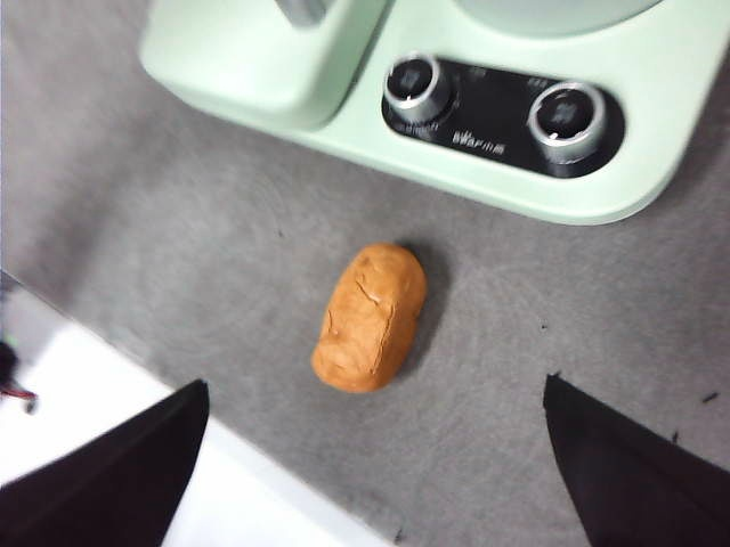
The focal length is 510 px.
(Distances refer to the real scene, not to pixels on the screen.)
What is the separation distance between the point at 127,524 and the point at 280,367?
0.901ft

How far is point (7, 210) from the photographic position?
21.26 inches

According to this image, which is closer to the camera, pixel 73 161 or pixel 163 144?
pixel 163 144

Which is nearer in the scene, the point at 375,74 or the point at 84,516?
the point at 84,516

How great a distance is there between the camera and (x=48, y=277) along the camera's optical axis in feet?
1.604

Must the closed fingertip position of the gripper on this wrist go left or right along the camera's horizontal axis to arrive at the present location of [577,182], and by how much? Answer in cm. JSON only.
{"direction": "right", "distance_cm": 9.7}

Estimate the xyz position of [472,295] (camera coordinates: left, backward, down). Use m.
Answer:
(-0.061, -0.316, 0.015)

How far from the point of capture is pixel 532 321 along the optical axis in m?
0.298

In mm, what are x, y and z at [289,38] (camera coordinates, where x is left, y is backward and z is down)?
(50, -305, -138)

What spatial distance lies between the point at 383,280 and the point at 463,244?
64 mm

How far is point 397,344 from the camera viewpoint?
11.87 inches

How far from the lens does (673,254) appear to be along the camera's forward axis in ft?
0.903

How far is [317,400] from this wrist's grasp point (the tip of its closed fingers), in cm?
23.3

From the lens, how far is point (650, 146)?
0.240 meters

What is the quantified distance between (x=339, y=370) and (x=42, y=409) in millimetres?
323

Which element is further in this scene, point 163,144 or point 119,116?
point 119,116

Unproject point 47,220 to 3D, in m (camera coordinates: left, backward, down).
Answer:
(0.321, -0.508, -0.051)

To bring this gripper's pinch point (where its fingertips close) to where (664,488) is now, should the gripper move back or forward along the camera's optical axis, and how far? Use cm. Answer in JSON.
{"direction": "back", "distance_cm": 4.6}

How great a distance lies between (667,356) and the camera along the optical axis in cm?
26.7

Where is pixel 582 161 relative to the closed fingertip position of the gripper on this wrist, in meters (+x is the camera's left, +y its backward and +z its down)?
(-0.099, -0.126, -0.083)

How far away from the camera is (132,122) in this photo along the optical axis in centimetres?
48.5

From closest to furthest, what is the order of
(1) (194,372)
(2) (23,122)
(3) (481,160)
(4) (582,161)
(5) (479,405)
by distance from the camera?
(4) (582,161) → (3) (481,160) → (5) (479,405) → (1) (194,372) → (2) (23,122)

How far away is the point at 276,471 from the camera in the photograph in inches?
13.67

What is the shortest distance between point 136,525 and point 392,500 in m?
0.242

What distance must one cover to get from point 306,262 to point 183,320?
118 mm

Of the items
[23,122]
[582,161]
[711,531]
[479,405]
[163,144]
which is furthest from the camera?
[23,122]

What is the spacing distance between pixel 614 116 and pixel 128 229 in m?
0.394
